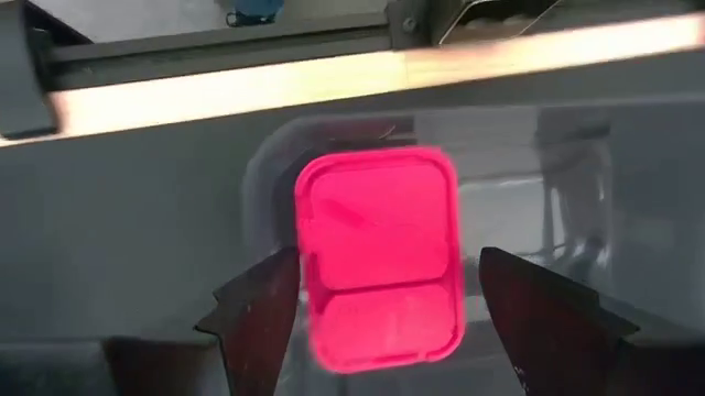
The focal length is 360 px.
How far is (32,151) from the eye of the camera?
0.168 metres

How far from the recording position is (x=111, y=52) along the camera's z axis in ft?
0.546

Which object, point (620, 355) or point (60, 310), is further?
point (60, 310)

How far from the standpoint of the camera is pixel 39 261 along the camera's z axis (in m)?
0.173

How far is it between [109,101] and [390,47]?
0.139 metres

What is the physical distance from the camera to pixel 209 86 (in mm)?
173

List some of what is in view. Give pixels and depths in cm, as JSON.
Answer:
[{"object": "pink box", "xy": [379, 253], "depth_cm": 10.9}]

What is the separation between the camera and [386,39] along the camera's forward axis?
0.595ft

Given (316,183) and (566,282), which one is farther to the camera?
(316,183)

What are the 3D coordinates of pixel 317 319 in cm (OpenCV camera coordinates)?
(-1.1, 3.6, 10.7)

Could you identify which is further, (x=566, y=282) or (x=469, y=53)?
(x=469, y=53)

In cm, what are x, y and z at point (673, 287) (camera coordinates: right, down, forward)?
(19.6, 5.4, 21.6)

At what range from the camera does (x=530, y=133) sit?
19.5cm

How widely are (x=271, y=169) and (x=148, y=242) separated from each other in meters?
0.072

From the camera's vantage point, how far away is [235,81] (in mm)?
175

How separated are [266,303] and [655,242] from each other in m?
0.238

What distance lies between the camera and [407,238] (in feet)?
0.361

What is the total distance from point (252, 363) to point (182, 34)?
158mm
